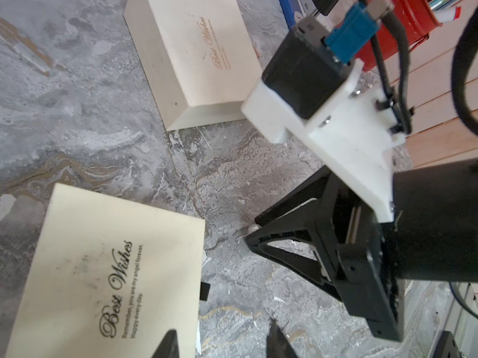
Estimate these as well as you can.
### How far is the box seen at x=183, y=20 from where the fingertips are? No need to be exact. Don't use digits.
Nineteen centimetres.

